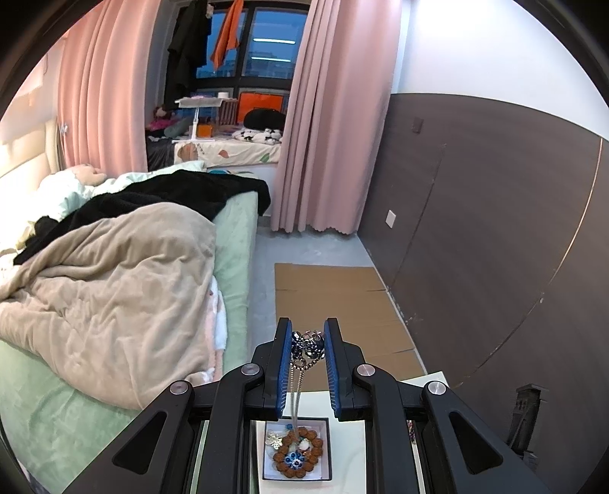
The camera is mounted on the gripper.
Compute the depth of point x=150, y=217 in camera coordinates.
Answer: Point x=150, y=217 sits about 53.2 centimetres away.
Compute the depth of point x=498, y=182 in camera coordinates.
Answer: Point x=498, y=182 sits about 60.0 centimetres away.
Compute the depth of point x=143, y=301 in camera coordinates.
Answer: Point x=143, y=301 sits about 42.6 centimetres away.
Compute the depth of point x=418, y=358 in camera coordinates.
Answer: Point x=418, y=358 sits about 101.0 centimetres away.
Compute the depth of point x=191, y=152 in camera coordinates.
Answer: Point x=191, y=152 sits about 136.2 centimetres away.
Compute the depth of point x=430, y=239 in camera coordinates.
Answer: Point x=430, y=239 sits about 102.7 centimetres away.
How far from the camera would you say point x=452, y=336 is?
Answer: 82.5 centimetres.
